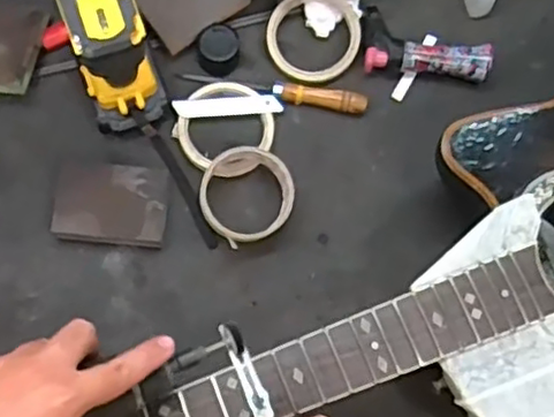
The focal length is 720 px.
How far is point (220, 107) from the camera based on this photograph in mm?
703

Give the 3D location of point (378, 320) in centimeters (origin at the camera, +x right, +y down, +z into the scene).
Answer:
(7.7, 8.6, 55.7)

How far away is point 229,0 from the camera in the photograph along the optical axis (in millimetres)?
716

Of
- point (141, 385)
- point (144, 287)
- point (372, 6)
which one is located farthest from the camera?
point (372, 6)

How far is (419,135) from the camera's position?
718 mm

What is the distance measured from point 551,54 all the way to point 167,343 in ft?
1.634

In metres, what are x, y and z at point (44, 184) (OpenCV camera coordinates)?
(-0.220, -0.022, 0.666)

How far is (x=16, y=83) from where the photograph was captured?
0.668m

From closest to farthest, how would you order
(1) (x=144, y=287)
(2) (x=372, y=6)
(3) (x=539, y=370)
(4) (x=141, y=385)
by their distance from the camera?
(4) (x=141, y=385) → (3) (x=539, y=370) → (1) (x=144, y=287) → (2) (x=372, y=6)

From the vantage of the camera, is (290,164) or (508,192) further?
(290,164)

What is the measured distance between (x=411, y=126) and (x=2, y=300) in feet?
1.397

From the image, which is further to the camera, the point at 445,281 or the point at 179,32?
the point at 179,32

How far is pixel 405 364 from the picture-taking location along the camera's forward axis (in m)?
0.549

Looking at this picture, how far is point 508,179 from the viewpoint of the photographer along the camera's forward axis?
23.61 inches

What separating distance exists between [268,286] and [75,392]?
259mm

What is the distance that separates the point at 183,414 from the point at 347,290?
213 millimetres

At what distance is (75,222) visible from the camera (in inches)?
25.51

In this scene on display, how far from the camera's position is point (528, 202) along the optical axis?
591 millimetres

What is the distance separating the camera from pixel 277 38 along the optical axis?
732 millimetres

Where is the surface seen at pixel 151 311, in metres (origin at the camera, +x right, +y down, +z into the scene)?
(-0.116, 0.095, 0.656)

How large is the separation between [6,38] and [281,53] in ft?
0.906

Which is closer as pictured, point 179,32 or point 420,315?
point 420,315

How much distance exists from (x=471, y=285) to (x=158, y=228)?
27.6 cm
